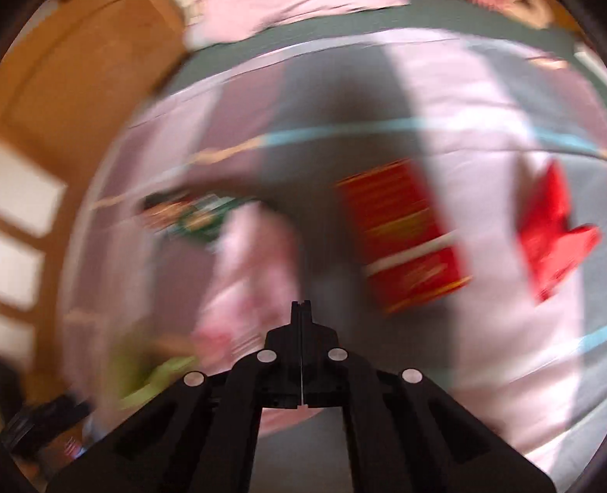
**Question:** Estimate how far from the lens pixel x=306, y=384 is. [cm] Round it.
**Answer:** 7 centimeters

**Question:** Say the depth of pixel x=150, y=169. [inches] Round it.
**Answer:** 11 inches

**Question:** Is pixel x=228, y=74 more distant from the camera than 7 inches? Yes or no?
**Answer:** yes

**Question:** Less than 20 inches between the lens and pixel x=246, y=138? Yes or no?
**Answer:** yes

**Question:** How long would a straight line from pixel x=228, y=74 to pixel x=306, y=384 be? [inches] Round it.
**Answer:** 18 inches

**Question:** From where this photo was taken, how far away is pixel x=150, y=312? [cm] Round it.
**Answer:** 20 centimeters

